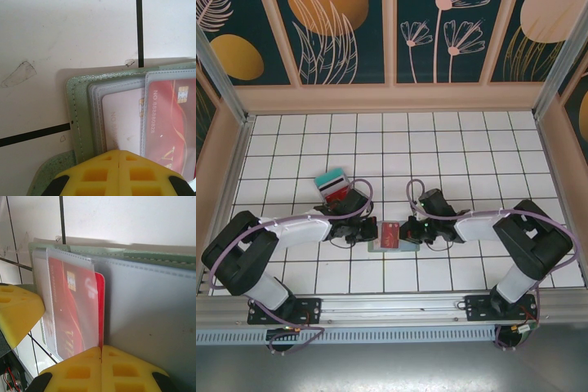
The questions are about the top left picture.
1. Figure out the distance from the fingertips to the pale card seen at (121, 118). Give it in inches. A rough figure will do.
1 inch.
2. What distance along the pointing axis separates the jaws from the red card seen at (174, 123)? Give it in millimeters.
22 millimeters.
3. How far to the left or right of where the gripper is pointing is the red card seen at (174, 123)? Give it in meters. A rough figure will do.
Right: 0.04 meters.
